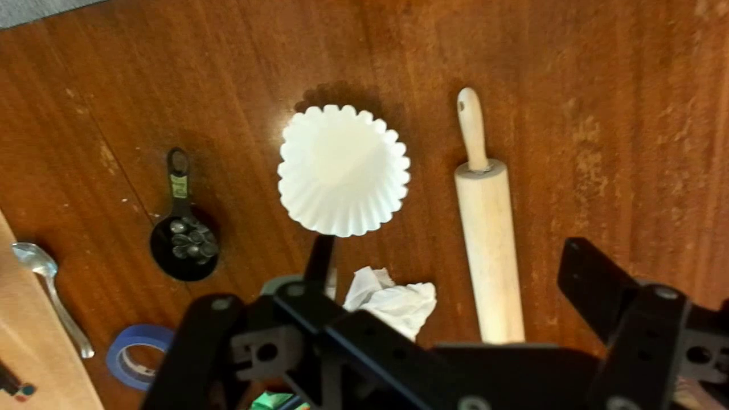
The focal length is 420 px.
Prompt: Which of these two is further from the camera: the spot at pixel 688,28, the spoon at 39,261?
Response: The spoon at 39,261

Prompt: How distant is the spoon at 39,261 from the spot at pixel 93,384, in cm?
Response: 23.3 cm

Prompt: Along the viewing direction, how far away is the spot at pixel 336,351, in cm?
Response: 9.1 cm

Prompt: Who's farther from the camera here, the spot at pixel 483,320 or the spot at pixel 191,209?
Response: The spot at pixel 483,320

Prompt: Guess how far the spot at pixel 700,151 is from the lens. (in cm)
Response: 50.7 cm

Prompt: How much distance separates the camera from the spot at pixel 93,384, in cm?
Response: 63.8 cm

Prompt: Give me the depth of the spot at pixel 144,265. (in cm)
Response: 55.1 cm

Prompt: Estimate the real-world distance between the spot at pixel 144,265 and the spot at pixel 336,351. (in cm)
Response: 54.3 cm

